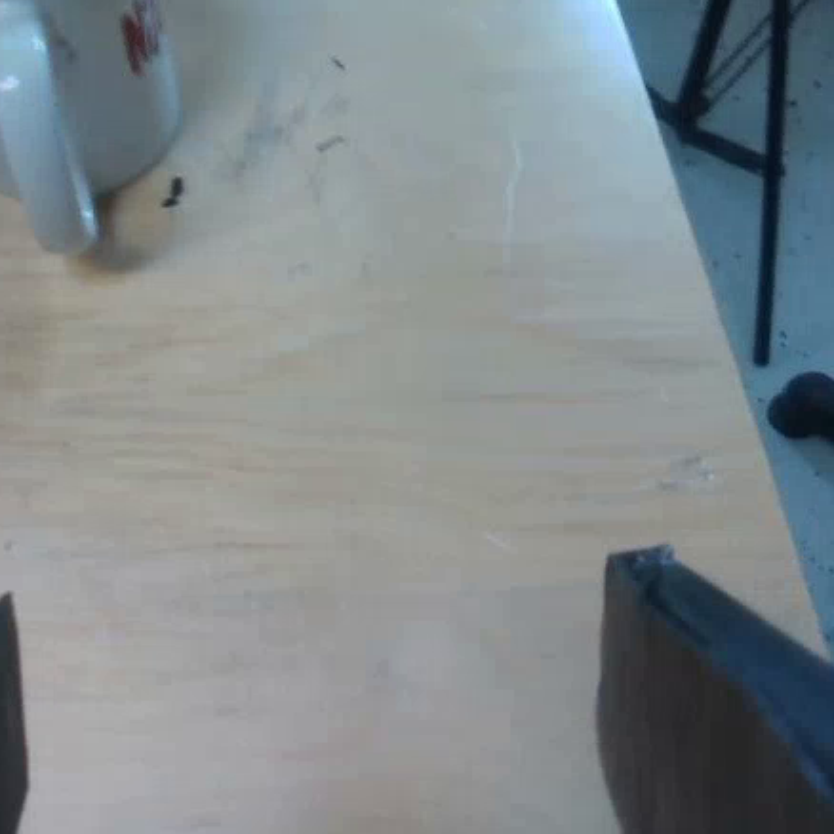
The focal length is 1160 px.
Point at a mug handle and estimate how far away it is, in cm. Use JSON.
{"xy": [23, 82], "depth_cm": 30.7}
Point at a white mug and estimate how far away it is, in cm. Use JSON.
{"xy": [27, 19], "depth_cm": 31.2}
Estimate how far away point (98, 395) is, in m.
0.351
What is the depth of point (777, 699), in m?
0.085
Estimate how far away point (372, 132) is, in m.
0.398
